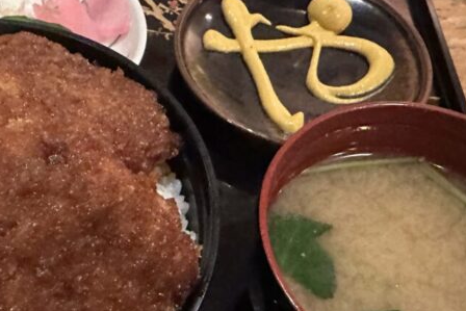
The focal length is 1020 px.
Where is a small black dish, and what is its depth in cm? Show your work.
Location: (292, 65)
Opposite edges: (174, 46), (423, 44)
Size in the image = sqrt((423 - 174)^2 + (46 - 44)^2) = 249 px
Real size ≈ 9.8 cm
Depth = focal length * real size / size in the image = 1020 * 9.8 / 249 = 40.1 cm
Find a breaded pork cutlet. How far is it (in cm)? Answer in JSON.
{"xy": [57, 209], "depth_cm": 27.2}
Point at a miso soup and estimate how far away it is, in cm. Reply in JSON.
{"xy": [414, 271], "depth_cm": 30.4}
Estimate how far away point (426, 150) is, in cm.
32.0
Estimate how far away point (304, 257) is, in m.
0.302
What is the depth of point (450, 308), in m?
0.299
